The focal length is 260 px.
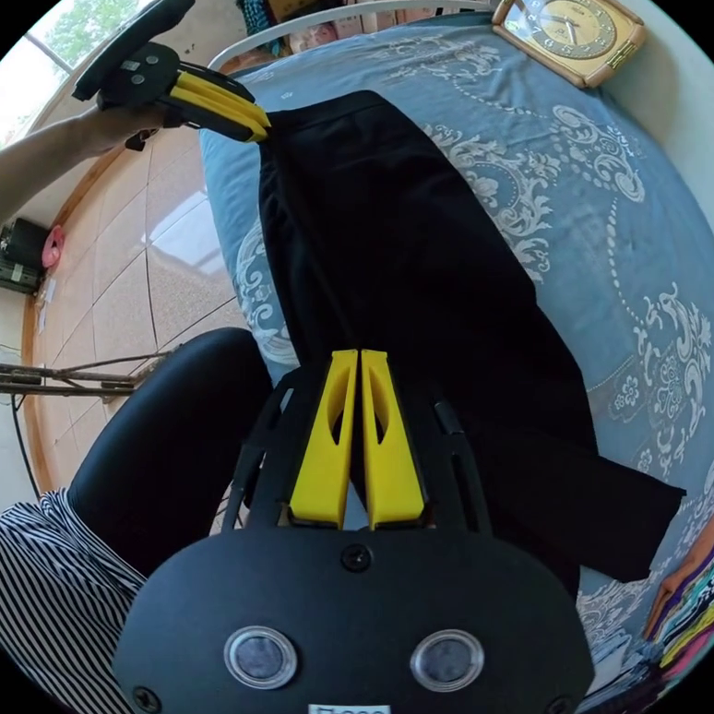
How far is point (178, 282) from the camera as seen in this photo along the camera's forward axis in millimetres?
1077

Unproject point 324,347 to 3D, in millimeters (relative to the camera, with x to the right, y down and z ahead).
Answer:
(-35, -11, 273)

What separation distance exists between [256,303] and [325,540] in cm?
31.4

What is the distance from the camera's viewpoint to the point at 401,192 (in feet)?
0.930

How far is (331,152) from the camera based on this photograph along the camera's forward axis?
299 millimetres

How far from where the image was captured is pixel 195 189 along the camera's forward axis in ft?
3.836

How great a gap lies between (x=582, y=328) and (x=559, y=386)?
3.62 inches

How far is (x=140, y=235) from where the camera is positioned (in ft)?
3.916

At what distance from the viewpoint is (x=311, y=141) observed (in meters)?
0.305

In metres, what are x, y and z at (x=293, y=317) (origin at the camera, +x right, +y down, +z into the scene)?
(-0.072, -0.045, 0.290)

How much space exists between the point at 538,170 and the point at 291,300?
42.6 cm

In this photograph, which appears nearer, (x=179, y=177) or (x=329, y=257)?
(x=329, y=257)

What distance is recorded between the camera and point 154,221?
1188 millimetres

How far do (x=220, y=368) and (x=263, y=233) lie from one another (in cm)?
18.7

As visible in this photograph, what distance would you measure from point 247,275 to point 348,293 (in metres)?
0.156

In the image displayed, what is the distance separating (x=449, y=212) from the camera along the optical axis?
27.3cm

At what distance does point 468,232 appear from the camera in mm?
266

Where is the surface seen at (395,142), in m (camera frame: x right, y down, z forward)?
(0.054, -0.304, 0.293)

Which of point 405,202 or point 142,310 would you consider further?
point 142,310

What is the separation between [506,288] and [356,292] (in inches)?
6.65
